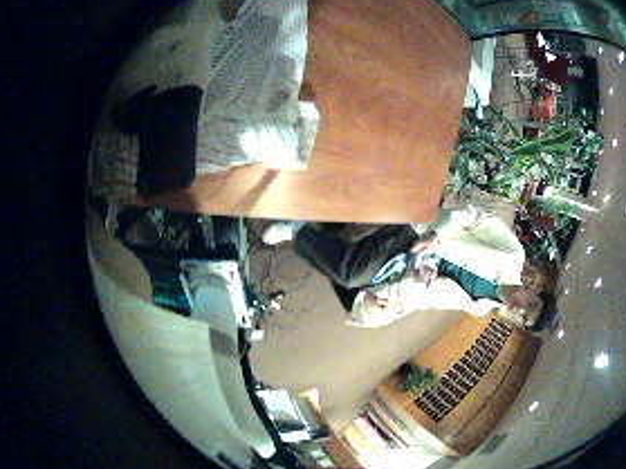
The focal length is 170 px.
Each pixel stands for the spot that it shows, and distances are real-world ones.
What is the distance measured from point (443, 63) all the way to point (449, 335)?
220.19 inches

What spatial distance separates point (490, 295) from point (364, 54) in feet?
3.238

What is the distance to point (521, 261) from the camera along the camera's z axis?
0.342 metres

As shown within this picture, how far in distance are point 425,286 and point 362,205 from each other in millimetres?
593

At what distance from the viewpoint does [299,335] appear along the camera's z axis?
1.605 meters

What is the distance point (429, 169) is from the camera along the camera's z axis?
0.307 metres

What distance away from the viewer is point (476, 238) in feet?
1.683

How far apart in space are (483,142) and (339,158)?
664 millimetres

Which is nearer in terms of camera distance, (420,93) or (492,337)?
(420,93)

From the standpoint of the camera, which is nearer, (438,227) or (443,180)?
(443,180)

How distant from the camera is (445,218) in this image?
0.573 m

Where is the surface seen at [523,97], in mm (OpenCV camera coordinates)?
(3891, -2807, 733)

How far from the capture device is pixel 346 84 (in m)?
0.206

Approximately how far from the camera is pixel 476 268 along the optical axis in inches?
18.71

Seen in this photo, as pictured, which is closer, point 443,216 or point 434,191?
point 434,191

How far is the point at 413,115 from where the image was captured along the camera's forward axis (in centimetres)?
24.3

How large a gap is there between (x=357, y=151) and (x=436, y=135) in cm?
21.7

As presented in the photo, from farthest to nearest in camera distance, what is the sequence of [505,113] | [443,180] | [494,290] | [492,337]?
1. [492,337]
2. [505,113]
3. [494,290]
4. [443,180]

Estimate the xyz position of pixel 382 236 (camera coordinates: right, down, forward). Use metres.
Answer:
(0.275, 0.014, 0.648)

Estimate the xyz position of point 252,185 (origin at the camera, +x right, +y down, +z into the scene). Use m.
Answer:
(-0.093, -0.069, 0.256)

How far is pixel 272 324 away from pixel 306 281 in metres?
0.526

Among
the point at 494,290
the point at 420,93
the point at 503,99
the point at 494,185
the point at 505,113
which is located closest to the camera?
the point at 420,93

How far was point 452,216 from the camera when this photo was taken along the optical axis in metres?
0.549
